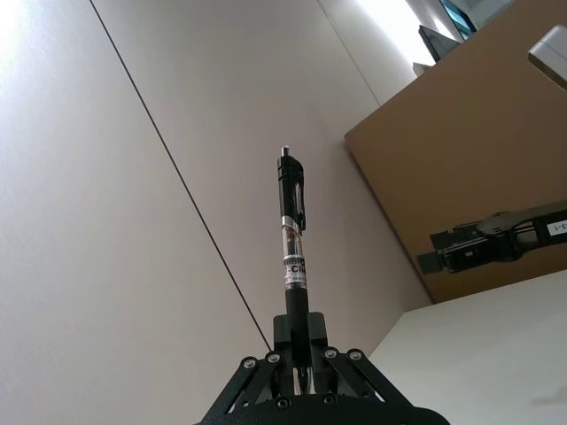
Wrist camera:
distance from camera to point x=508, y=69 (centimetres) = 73.5
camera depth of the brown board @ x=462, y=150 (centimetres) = 83.4
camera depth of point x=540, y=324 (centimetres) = 53.3
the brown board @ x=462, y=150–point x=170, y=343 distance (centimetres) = 75.6
